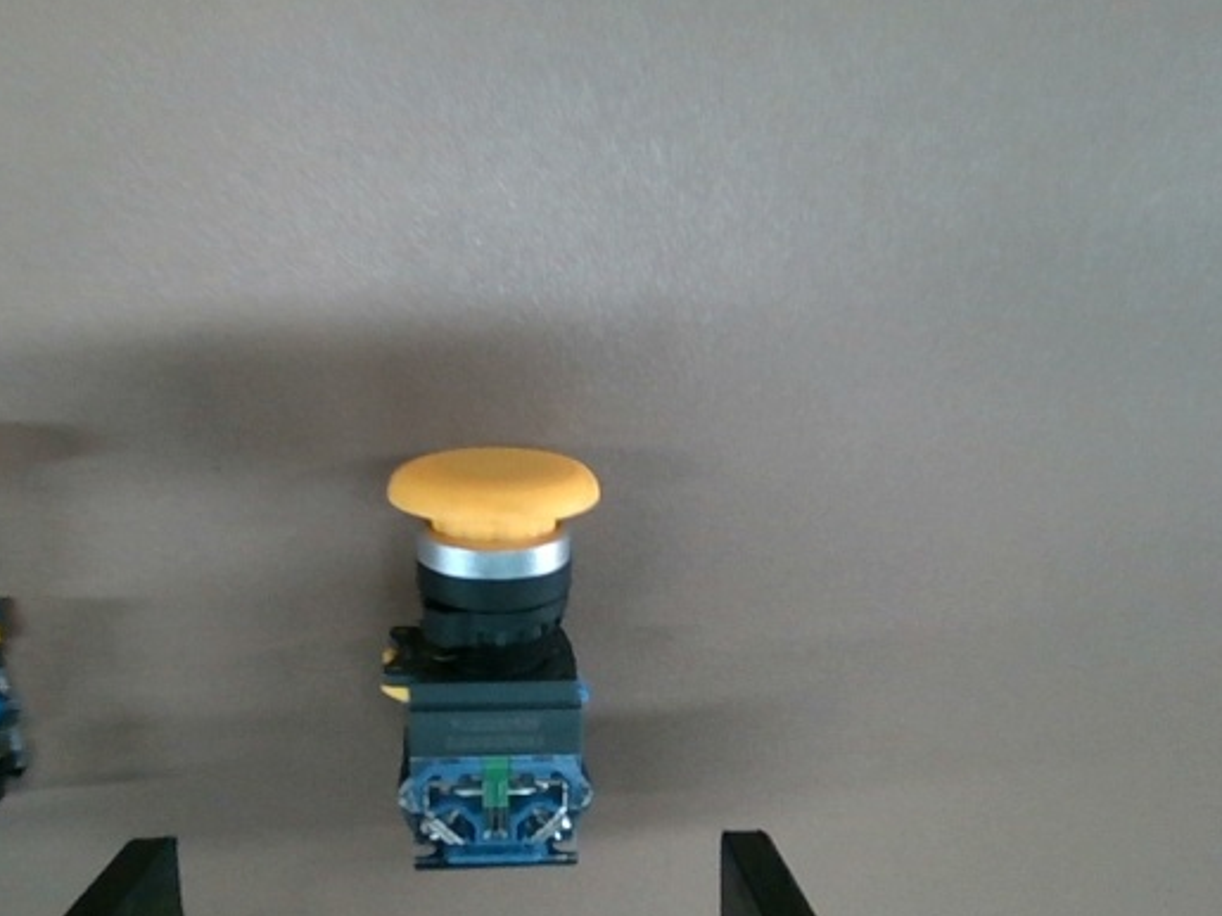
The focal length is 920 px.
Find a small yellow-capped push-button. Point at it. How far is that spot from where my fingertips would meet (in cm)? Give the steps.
Where the fingertips would meet: at (450, 850), depth ≈ 16.4 cm
Small yellow-capped push-button: at (487, 499), depth ≈ 16.4 cm
Forward = object depth - fingertip depth = 16.4 - 16.4 = 0.0 cm
Right of the fingertips ≈ 0.7 cm
Down from the fingertips ≈ -6.3 cm
Total distance = √(forward² + right² + down²) = √(0.0² + 0.7² + (-6.3)²) = 6.3 cm
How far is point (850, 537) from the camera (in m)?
0.20
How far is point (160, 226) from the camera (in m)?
0.17
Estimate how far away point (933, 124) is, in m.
0.18
